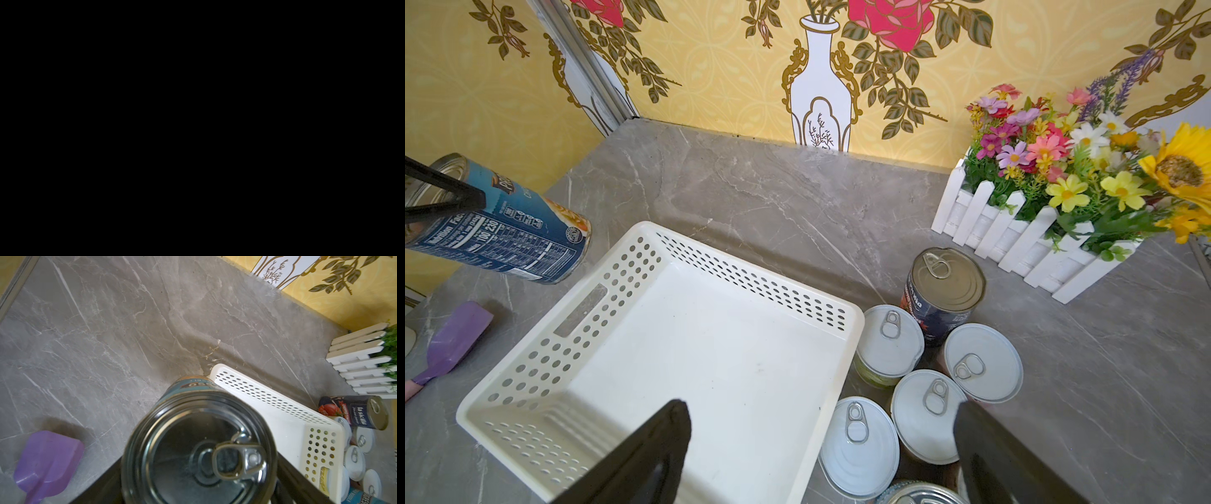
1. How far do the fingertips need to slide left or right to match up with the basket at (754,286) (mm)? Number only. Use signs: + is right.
-87
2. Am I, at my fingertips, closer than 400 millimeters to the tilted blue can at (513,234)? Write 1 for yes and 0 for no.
1
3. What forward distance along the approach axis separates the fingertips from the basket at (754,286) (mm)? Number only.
263
